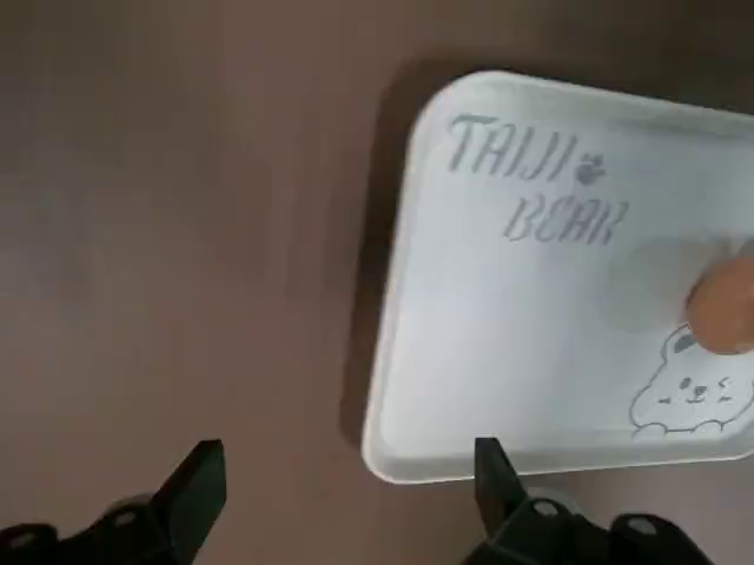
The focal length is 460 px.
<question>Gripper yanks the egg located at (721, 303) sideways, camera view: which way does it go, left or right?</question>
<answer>Left.</answer>
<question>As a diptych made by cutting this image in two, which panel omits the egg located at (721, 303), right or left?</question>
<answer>Left.</answer>
